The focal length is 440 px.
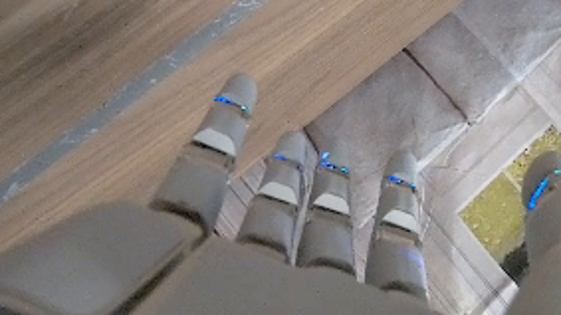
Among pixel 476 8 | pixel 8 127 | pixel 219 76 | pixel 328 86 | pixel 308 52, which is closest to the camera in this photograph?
pixel 8 127

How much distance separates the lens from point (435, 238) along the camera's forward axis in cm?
48.7

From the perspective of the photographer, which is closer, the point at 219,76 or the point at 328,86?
the point at 219,76

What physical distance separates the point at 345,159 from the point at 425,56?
0.156 m

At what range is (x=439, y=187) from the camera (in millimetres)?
496

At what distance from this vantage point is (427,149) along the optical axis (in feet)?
1.663

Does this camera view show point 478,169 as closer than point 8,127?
No

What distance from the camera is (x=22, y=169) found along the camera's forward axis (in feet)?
0.929

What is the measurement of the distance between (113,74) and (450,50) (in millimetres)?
405

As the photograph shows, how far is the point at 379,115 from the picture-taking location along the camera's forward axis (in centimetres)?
53.0

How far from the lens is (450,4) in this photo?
1.677 feet

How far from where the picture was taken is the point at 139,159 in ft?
1.161

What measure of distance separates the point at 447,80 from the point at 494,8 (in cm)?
10.6

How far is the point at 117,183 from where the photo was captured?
363 millimetres

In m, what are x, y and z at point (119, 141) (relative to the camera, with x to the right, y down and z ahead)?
(-0.103, -0.009, 0.320)

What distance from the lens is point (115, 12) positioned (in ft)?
0.750

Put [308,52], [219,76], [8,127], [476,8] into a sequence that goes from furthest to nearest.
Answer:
[476,8] > [308,52] > [219,76] > [8,127]

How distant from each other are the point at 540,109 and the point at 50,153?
1.587 feet

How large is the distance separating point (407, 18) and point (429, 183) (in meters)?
0.175

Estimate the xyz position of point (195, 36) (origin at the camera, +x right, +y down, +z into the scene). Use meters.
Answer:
(-0.047, -0.066, 0.277)

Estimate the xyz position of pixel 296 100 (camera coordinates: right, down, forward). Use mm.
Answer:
(19, -53, 447)

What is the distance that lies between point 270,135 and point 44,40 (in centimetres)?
28.0

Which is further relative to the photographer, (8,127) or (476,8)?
(476,8)
